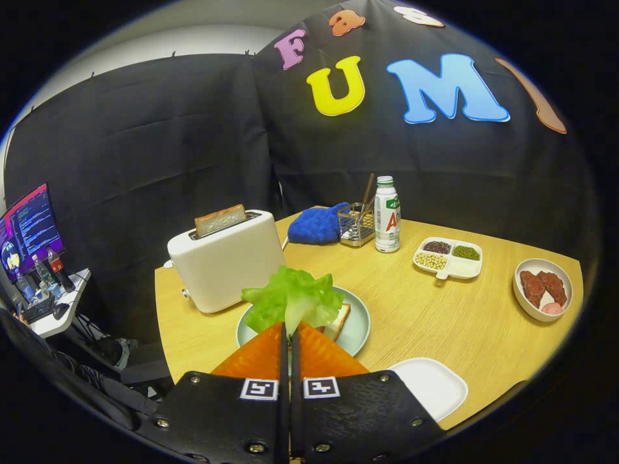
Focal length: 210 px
i need the depth for the toaster located at column 224, row 261
Use cm. Number only. -> 35.8
which one is more distant point column 365, row 258 or point column 338, row 332 -> point column 365, row 258
How much further away from here is point column 192, row 322 than point column 173, row 342 (cm)? Number only. -> 6.0
I'd like the distance from the camera to point column 336, row 135. Use cm. Number only. -> 76.9
How much farther from the viewer is point column 202, row 189 than point column 452, row 260 (cm)? Number only. -> 61.4
Compute the norm of the vector from the toaster located at column 224, row 261 to point column 336, row 135. Use cm. Number only. -> 71.0
